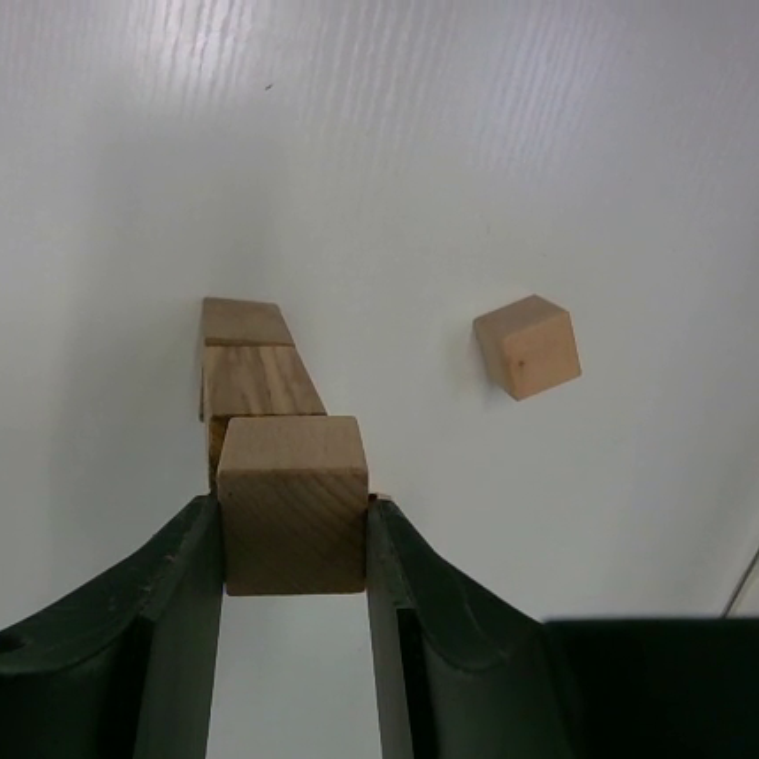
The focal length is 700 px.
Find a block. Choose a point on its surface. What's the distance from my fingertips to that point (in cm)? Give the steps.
Where the fingertips would meet: at (295, 512), depth ≈ 14.9 cm
Block: at (291, 469), depth ≈ 14.1 cm
Forward = object depth − fingertip depth = 14.1 − 14.9 = -0.8 cm
Right of the fingertips ≈ -0.1 cm
Down from the fingertips ≈ -1.0 cm
Straight-line distance = √(forward² + right² + down²) = √((-0.8)² + (-0.1)² + (-1.0)²) = 1.3 cm
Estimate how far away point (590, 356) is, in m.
0.313
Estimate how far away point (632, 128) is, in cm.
27.5
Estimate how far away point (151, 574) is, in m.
0.099
